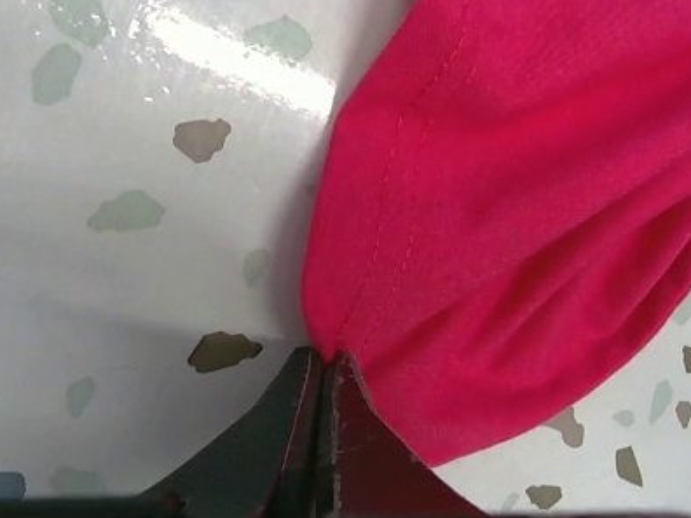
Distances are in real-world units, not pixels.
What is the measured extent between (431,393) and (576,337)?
0.044 m

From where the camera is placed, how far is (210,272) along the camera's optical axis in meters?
0.139

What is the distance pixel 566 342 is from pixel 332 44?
96mm

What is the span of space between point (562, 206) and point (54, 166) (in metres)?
0.106

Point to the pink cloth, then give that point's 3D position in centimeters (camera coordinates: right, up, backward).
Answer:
(613,91), at (6.3, 4.0, -15.8)

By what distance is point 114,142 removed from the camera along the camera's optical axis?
0.127 m

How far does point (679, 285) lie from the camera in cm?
18.0

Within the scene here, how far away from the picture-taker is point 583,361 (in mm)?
178

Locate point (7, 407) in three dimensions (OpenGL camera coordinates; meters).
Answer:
(-0.064, -0.028, -0.130)

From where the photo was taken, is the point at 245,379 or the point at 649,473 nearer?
the point at 245,379

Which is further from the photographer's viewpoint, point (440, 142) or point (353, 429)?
point (440, 142)

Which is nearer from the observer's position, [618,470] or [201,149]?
[201,149]

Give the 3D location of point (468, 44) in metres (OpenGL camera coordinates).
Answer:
(0.026, 0.045, -0.141)

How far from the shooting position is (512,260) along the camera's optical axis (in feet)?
0.509

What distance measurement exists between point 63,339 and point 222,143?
1.91 inches

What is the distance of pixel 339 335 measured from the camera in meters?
0.149

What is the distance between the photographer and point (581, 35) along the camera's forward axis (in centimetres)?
15.0

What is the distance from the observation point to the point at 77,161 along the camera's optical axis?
12.5 centimetres
